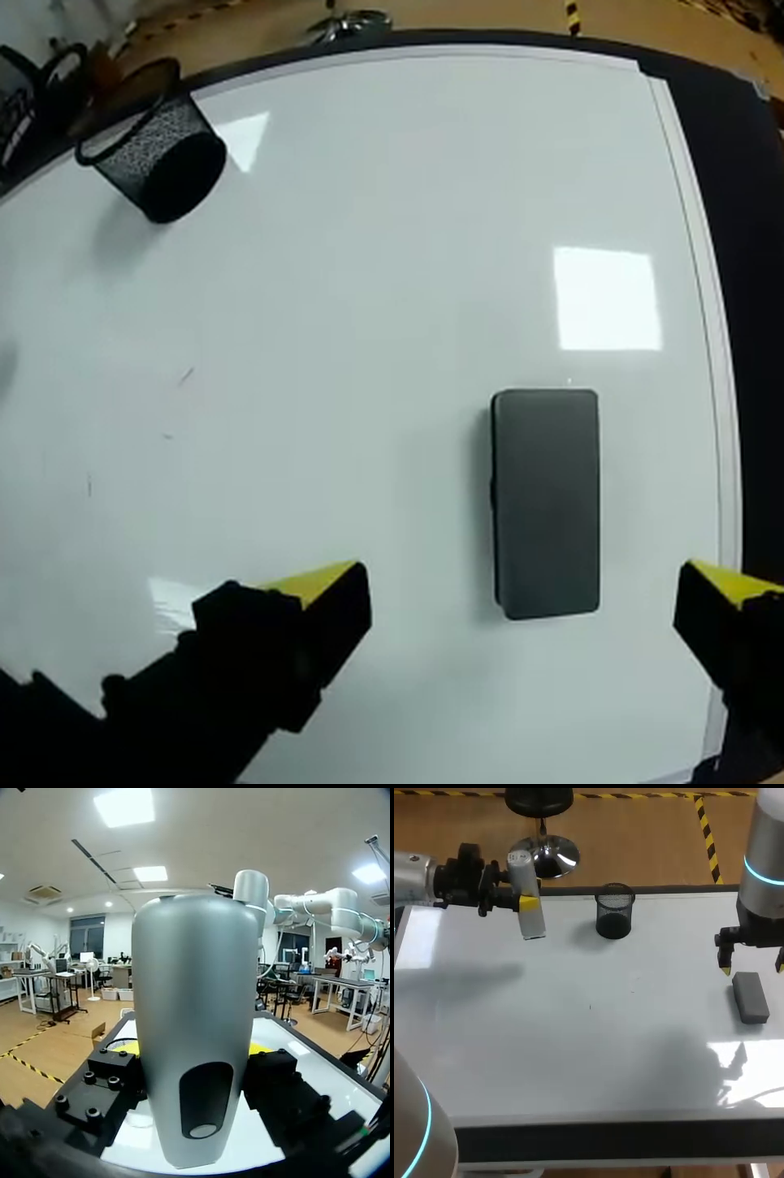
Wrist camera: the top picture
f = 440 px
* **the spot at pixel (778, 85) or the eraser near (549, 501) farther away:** spot at pixel (778, 85)
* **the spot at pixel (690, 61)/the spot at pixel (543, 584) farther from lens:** spot at pixel (690, 61)
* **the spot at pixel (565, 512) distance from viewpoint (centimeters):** 17.4
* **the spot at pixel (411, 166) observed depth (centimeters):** 26.0
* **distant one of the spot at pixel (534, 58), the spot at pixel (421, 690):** spot at pixel (534, 58)
